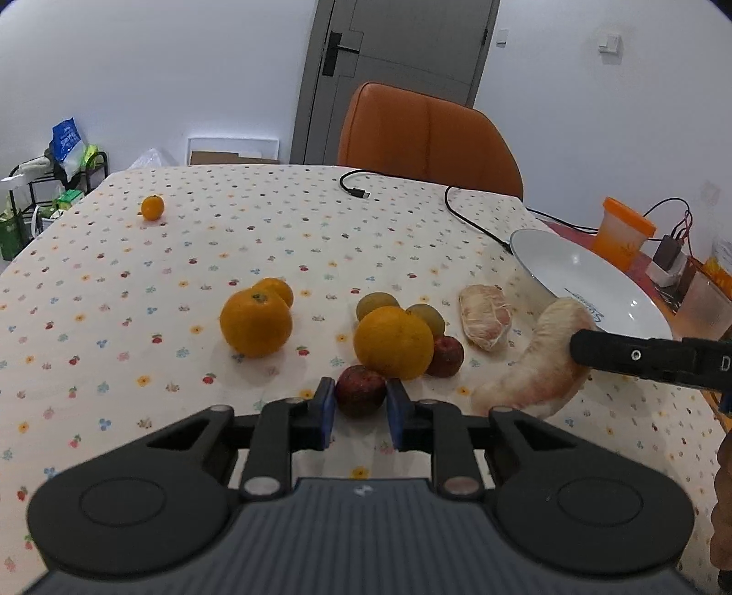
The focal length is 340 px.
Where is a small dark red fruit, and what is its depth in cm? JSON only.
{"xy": [360, 388], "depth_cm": 15.1}
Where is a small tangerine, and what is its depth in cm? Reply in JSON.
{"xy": [152, 207], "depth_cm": 26.5}
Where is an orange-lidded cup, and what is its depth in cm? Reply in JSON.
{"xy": [624, 233], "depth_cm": 38.6}
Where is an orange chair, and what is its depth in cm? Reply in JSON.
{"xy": [425, 137], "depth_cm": 63.0}
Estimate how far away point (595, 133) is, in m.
0.81
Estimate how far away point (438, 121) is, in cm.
63.2
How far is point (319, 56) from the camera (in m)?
1.21
